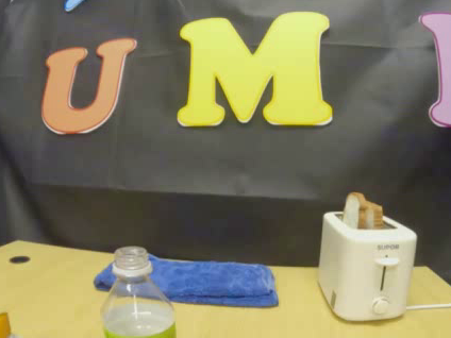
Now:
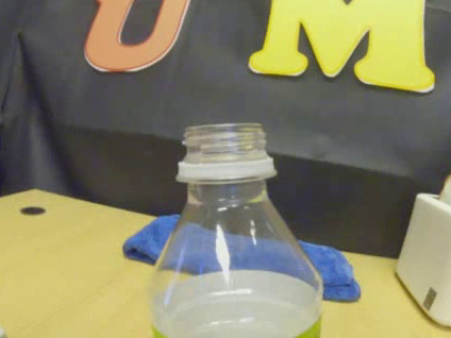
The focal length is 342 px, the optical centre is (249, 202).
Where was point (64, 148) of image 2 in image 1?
[36, 203]
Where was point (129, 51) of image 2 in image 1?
[79, 114]
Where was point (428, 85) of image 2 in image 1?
[326, 118]
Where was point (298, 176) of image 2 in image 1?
[227, 210]
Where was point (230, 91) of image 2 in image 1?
[165, 143]
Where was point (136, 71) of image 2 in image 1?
[88, 133]
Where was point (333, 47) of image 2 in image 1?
[244, 95]
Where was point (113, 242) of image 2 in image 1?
[86, 279]
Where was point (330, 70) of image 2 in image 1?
[243, 117]
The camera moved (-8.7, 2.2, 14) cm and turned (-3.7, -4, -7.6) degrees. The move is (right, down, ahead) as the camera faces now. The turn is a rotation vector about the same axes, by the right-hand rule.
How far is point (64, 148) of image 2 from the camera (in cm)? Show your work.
In image 1: (36, 203)
Lens distortion: too large to triangulate
Depth by eye ≈ 83.5 cm
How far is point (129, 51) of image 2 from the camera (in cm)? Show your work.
In image 1: (79, 114)
Lens distortion: too large to triangulate
Depth by eye ≈ 74.5 cm
